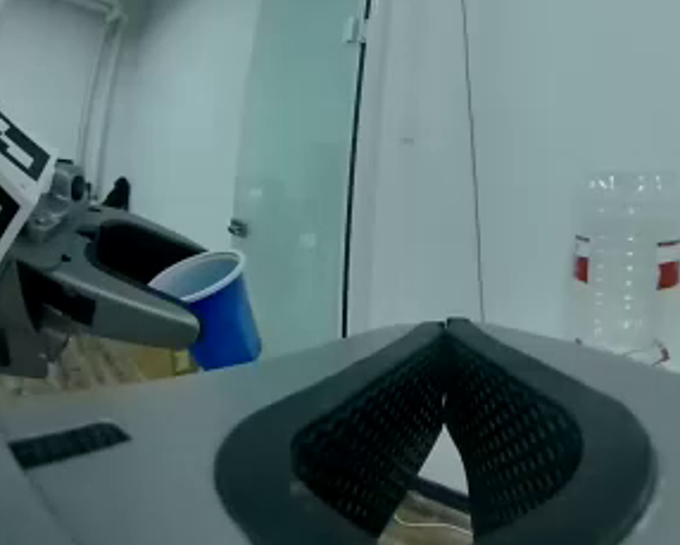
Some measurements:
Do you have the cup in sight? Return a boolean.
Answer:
true
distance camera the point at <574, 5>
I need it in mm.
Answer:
The depth is 712mm.
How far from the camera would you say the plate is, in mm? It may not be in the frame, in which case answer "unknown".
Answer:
unknown
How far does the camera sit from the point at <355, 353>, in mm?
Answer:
The camera is 101mm from the point at <355, 353>.
